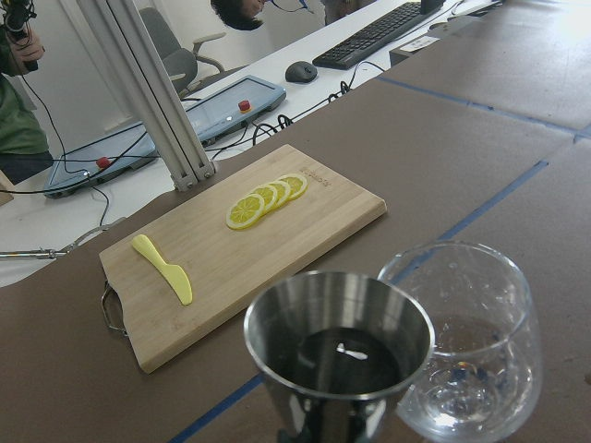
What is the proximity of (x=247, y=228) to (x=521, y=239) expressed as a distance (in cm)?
31.3

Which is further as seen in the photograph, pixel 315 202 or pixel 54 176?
pixel 54 176

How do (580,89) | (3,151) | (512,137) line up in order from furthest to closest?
1. (3,151)
2. (580,89)
3. (512,137)

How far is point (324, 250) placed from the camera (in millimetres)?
498

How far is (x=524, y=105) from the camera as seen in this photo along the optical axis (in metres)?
0.61

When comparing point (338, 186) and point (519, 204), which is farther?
point (338, 186)

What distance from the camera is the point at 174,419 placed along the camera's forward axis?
397mm

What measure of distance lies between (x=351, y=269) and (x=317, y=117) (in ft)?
1.25

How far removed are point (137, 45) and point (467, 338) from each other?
0.55m

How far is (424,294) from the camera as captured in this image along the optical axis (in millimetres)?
208

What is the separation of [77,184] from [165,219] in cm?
53.7

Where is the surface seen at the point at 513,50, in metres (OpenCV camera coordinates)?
(0.381, -0.304, 0.750)

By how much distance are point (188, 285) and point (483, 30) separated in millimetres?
756

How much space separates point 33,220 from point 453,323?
1.06m

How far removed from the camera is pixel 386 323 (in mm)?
193

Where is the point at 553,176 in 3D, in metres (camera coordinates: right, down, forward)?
(0.295, -0.054, 0.490)

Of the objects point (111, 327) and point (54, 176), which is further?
point (54, 176)

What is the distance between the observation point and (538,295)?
0.39m

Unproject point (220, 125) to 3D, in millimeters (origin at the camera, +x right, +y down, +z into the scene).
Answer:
(-184, -241, 1046)

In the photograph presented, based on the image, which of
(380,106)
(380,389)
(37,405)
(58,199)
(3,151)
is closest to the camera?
(380,389)

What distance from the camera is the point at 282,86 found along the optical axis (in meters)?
1.19

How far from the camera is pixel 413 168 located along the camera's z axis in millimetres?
577

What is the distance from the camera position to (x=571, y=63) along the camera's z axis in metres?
0.67
